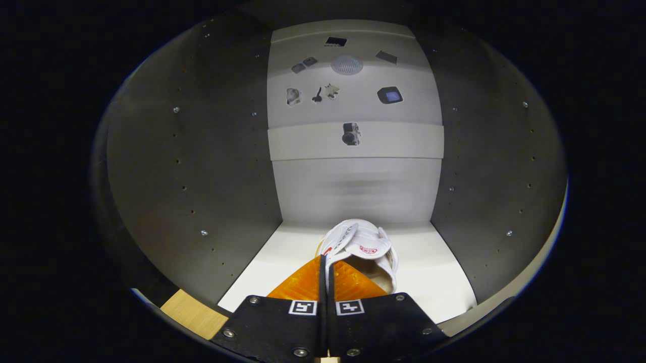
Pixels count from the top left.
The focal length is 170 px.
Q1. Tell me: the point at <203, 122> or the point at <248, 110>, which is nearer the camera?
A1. the point at <203, 122>

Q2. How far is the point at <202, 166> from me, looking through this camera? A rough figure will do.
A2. ~15 centimetres

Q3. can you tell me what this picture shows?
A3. a fisheye view from a gripper of a white cap and something orange on a white surface between dark grey side panels, with a pale panel behind that has small pictures or objects on it.

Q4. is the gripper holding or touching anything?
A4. the white cap and an orange item are right at the gripper's fingers, but it's hard to tell if it's actually gripping either one.

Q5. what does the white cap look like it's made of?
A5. fabric

